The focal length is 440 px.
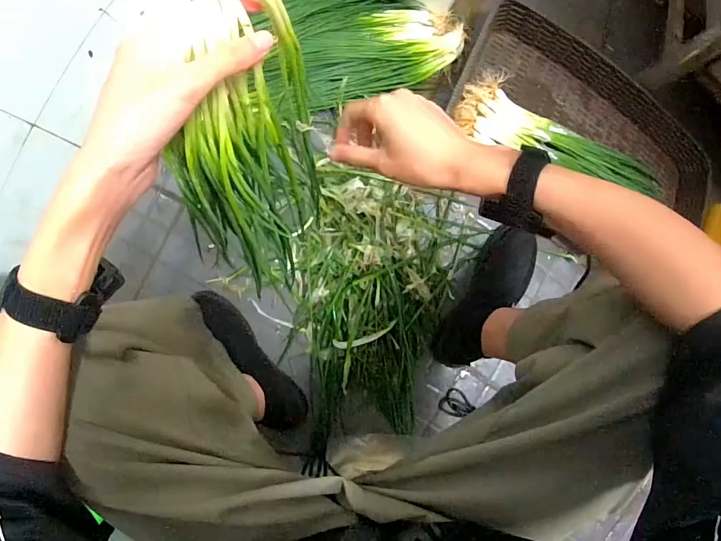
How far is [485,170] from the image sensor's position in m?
0.314

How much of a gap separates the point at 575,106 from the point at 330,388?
766 millimetres

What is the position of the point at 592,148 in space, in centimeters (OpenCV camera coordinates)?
(48.4, -25.9, 79.2)

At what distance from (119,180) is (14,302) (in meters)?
0.095

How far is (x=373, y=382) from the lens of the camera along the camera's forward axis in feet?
2.492

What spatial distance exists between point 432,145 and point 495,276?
0.497 meters

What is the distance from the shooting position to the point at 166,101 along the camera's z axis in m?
0.210

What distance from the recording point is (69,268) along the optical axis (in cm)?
20.9

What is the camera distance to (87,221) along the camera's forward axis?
0.681ft

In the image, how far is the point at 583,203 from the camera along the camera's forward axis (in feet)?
0.911

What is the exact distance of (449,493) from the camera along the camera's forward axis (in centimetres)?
35.7

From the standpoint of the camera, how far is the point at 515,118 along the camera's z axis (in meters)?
0.767

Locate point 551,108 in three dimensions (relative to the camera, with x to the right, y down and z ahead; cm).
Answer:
(40.2, -33.4, 79.9)

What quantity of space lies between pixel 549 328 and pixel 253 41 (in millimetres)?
378

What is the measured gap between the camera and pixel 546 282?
0.823m

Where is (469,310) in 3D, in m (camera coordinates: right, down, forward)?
(0.199, 0.067, 0.783)
